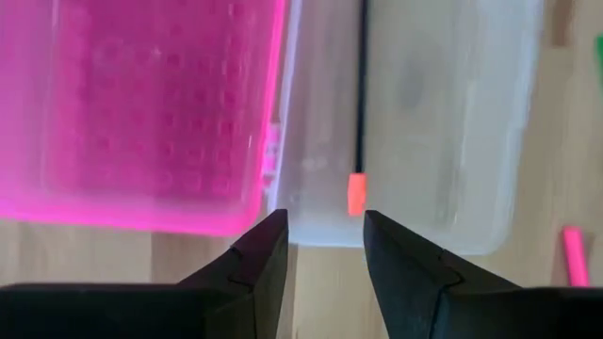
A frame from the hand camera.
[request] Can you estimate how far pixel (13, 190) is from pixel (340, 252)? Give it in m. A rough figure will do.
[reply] 0.20 meters.
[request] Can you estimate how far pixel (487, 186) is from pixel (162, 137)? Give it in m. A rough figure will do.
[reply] 0.22 meters.
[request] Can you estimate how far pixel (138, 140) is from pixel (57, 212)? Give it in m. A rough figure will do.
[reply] 0.06 meters.
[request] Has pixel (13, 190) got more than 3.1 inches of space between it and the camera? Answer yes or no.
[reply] Yes.
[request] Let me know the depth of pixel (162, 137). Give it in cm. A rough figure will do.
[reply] 18 centimeters.
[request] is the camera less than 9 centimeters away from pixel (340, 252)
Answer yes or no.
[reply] No.
